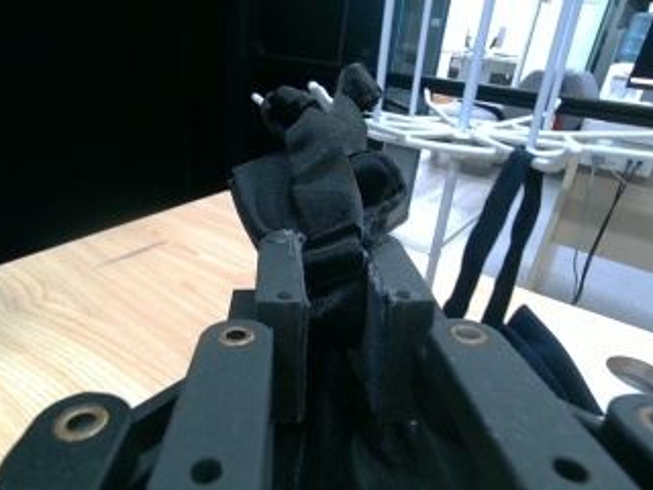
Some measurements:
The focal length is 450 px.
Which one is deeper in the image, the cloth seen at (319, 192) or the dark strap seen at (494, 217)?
dark strap

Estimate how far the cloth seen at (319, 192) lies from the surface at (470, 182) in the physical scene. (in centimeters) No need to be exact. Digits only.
313

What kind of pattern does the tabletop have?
The tabletop has a light wood-grain pattern.

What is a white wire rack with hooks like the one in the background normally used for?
Hanging or displaying items

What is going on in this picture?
A dark gripper is holding a bunched piece of black fabric above a table, with a white wire rack and an office area behind it.

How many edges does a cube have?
Twelve

